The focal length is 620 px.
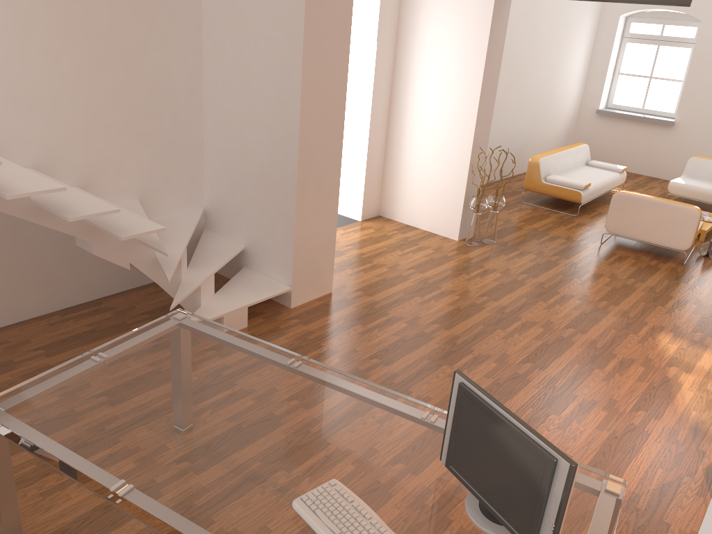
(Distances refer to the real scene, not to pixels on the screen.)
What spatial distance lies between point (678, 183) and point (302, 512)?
8862 millimetres

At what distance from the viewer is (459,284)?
5.77 meters

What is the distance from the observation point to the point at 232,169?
16.6ft

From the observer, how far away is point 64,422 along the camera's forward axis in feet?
7.60

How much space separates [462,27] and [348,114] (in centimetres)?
155

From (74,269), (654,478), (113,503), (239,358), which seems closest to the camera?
(113,503)

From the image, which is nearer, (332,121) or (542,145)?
(332,121)

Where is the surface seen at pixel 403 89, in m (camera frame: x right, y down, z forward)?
(0.53, -1.98, 6.88)

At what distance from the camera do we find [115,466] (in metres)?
2.13

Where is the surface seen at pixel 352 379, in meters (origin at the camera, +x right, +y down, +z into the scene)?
(-0.02, 0.50, 2.75)

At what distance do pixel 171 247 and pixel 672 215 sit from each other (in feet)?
17.2

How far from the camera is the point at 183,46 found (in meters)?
4.80

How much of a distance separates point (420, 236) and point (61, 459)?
520 centimetres

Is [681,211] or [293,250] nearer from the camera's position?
[293,250]

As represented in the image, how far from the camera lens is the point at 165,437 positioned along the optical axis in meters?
2.29

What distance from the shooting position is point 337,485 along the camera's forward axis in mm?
2092

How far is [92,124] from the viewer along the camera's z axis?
443 centimetres

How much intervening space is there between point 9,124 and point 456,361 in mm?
3412

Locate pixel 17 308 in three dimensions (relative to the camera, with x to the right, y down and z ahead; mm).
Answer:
(-2425, 297, 4421)

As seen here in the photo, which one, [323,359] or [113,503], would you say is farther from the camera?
[323,359]

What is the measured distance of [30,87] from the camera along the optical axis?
4.03 m

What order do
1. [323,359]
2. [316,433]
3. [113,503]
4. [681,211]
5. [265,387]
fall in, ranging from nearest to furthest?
[113,503] → [316,433] → [265,387] → [323,359] → [681,211]

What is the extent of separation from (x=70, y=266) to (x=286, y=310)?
166 centimetres
